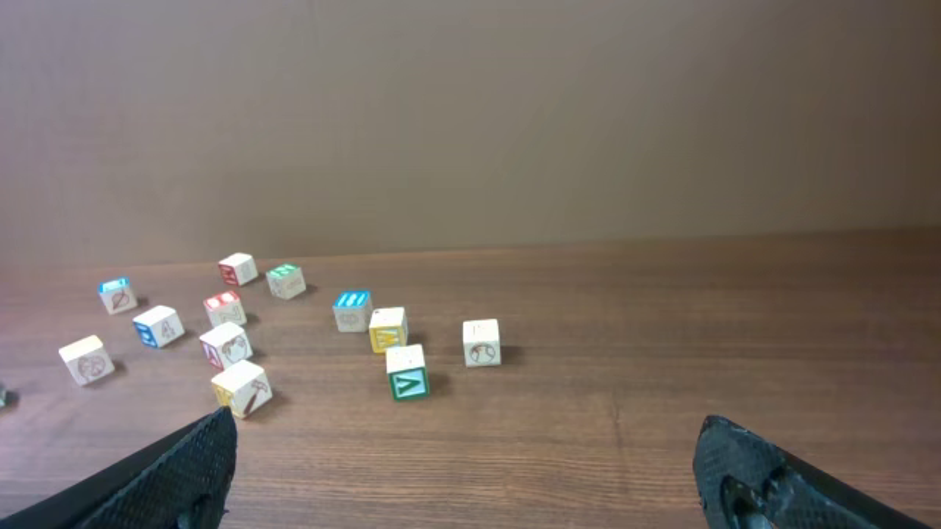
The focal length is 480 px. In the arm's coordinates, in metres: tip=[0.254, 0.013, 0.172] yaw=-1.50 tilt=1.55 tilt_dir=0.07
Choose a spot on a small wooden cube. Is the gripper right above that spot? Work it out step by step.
Small wooden cube: at (240, 384)
Where the gripper would land: below the picture
Error right in the picture ~ -0.189 m
Error up in the picture ~ 0.220 m
Picture right, in the arm's axes = (cos(yaw), sin(yaw)) = (cos(-1.50), sin(-1.50)) = (0.071, -0.997)
Picture up, in the arm's axes = (-sin(yaw), cos(yaw)) = (0.997, 0.071)
Move = error right * picture right + error up * picture up = -0.189 * (0.071, -0.997) + 0.220 * (0.997, 0.071) = (0.206, 0.204) m
Target = tip + move = (0.254, 0.013) + (0.206, 0.204) = (0.460, 0.217) m
Length of the move = sqrt(0.206**2 + 0.204**2) = 0.290 m
Lined up (within 0.02 m)? 0.290 >= 0.02, so no
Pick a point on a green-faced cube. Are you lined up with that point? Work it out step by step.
Green-faced cube: at (406, 372)
Where the gripper would land: below the picture
Error right in the picture ~ -0.060 m
Error up in the picture ~ 0.226 m
Picture right, in the arm's axes = (cos(yaw), sin(yaw)) = (cos(-1.50), sin(-1.50)) = (0.071, -0.997)
Picture up, in the arm's axes = (-sin(yaw), cos(yaw)) = (0.997, 0.071)
Move = error right * picture right + error up * picture up = -0.060 * (0.071, -0.997) + 0.226 * (0.997, 0.071) = (0.221, 0.076) m
Target = tip + move = (0.254, 0.013) + (0.221, 0.076) = (0.475, 0.089) m
Length of the move = sqrt(0.221**2 + 0.076**2) = 0.234 m
Lined up (within 0.02 m)? 0.234 >= 0.02, so no
